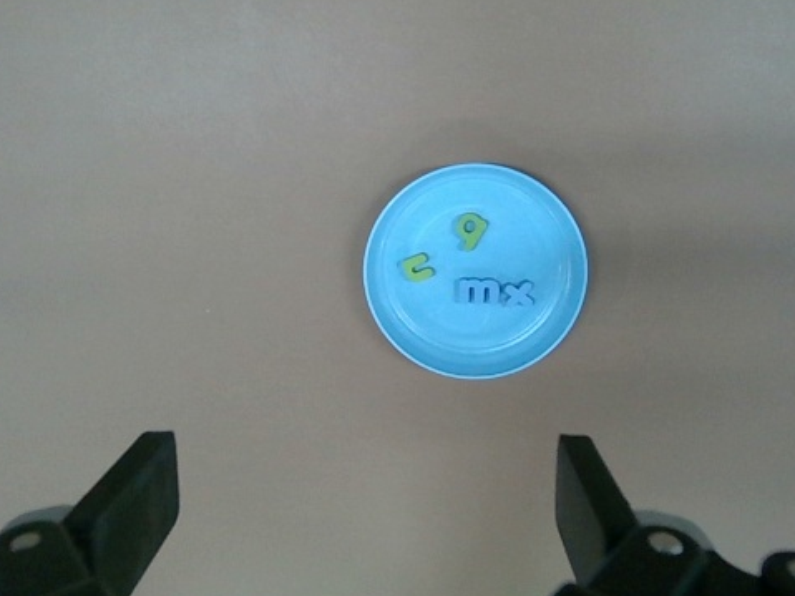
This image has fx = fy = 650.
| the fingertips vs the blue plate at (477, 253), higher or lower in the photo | lower |
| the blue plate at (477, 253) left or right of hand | right |
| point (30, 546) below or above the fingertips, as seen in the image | below |
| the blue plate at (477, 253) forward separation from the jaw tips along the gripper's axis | 0.433 metres |
